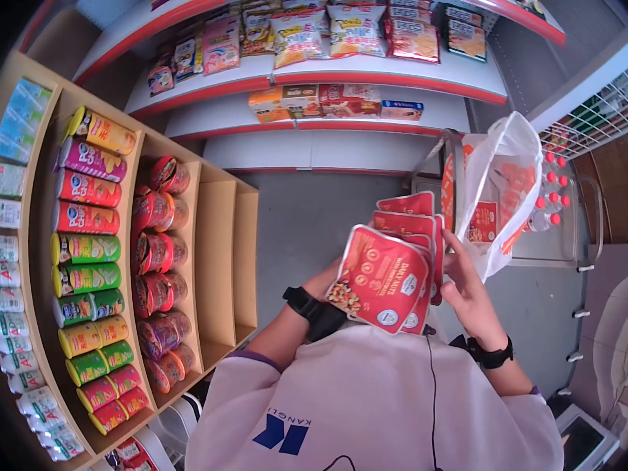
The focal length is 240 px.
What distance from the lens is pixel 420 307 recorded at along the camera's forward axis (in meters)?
0.291

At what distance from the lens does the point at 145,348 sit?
0.586 meters

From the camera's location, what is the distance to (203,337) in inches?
39.69

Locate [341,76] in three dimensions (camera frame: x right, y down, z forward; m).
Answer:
(0.082, -0.523, 0.664)

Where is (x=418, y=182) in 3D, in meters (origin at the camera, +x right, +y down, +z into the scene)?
(0.507, -0.257, 1.075)

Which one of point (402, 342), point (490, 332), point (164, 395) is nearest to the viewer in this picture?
point (490, 332)

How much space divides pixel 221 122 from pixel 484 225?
1054 mm

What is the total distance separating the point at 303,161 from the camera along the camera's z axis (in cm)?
123.8

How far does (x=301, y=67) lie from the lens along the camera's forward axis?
0.543 metres

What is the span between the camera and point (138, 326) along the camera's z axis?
0.592 metres

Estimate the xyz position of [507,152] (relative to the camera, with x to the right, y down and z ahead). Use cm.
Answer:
(49.2, -21.4, 43.8)

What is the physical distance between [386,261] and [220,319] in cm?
99.0

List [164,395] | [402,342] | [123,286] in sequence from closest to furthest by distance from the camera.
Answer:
[402,342], [123,286], [164,395]

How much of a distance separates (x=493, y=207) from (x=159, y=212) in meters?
1.025

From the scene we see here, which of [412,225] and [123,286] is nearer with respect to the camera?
[412,225]

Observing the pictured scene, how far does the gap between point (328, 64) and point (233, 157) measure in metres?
0.961

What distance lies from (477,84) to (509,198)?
1.208 feet

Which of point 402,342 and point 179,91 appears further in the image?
point 179,91

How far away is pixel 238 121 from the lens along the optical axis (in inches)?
33.70

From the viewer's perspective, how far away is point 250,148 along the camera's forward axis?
4.229 feet

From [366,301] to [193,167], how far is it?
771mm

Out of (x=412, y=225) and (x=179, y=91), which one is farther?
(x=179, y=91)

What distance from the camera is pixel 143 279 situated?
1.907 feet
